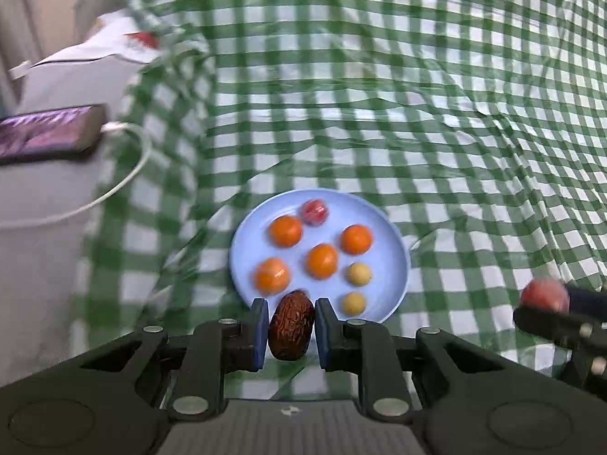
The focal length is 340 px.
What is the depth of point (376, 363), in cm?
7.8
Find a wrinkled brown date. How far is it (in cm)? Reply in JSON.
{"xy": [291, 331], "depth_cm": 12.9}
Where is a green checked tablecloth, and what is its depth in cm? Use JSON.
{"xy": [440, 123], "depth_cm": 58.0}
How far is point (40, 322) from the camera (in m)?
0.183
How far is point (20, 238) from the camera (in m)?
0.209
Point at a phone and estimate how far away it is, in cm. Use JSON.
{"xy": [40, 135], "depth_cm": 26.4}
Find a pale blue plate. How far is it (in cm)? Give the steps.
Pixel: (395, 253)
Edges: (230, 243), (409, 262)
Size in pixels = sqrt((409 - 230)^2 + (262 - 243)^2) = 180 px
Actual size: about 20.6 cm
Depth = focal length * actual size / size in pixels = 340 * 20.6 / 180 = 38.9 cm
